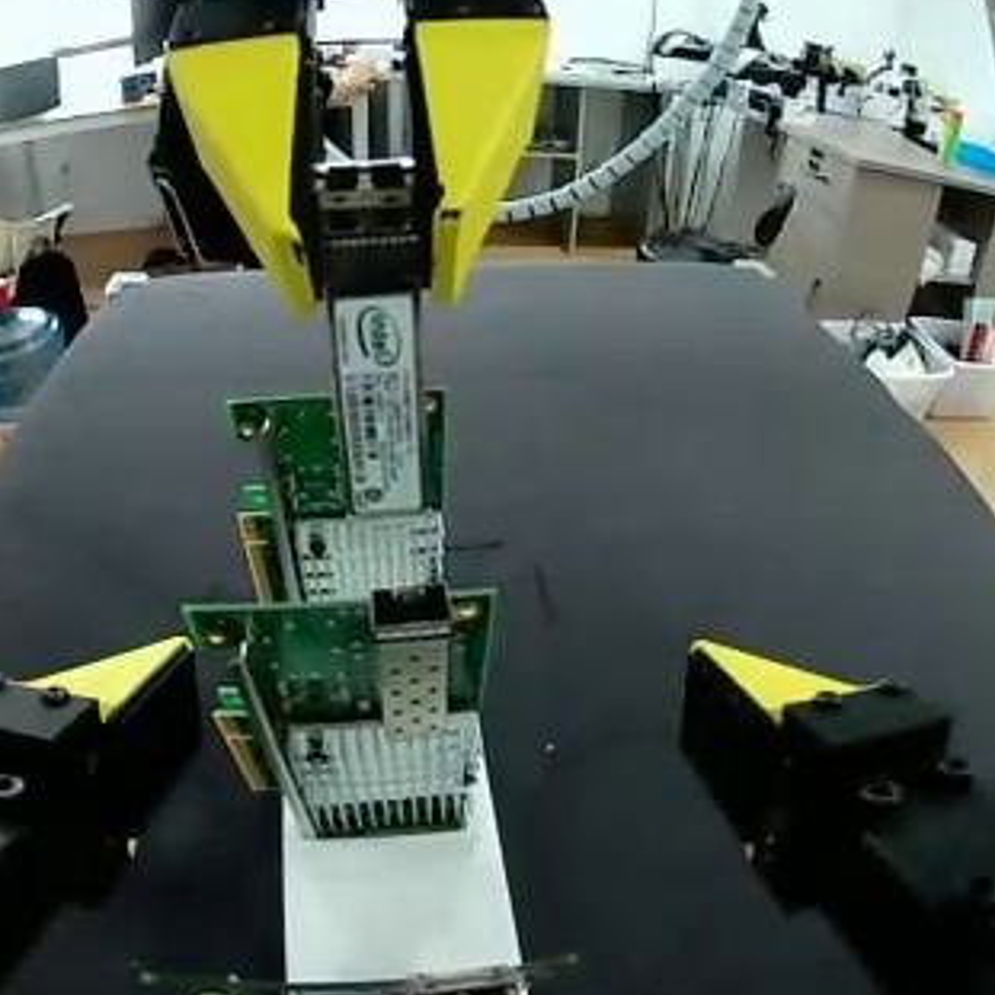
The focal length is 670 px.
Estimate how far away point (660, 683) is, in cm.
27.5
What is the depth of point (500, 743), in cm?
25.2
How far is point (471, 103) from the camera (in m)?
0.126
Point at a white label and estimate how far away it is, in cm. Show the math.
Pixel: (375, 327)
Opposite edges: (340, 406), (417, 402)
Span in pixels = √((417 − 340)² + (406 − 402)²) = 77 px
Real span ≈ 1.5 cm
Distance = focal length × real span ÷ span in pixels = 670 × 1.5 ÷ 77 = 13.1 cm
